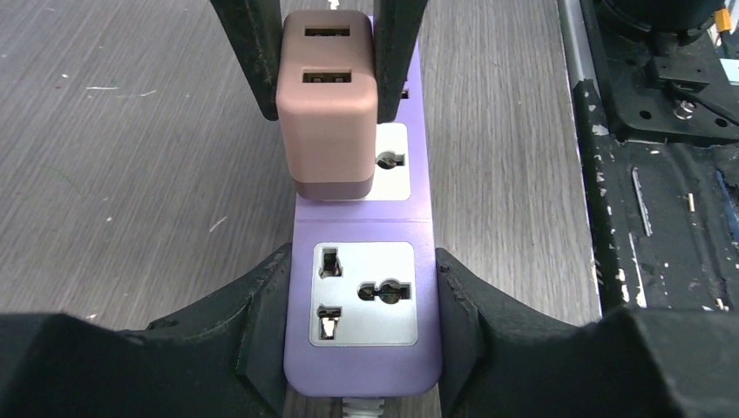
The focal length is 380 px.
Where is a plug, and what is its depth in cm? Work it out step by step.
Pixel: (327, 83)
Opposite edges: (276, 105), (377, 105)
Size in pixels = 377 - 276 = 101 px
True size ≈ 2.5 cm
Distance from the camera = focal length · true size / size in pixels = 380 · 2.5 / 101 = 9.4 cm
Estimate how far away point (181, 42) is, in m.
0.228
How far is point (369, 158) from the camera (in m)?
0.109
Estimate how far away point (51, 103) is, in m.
0.203
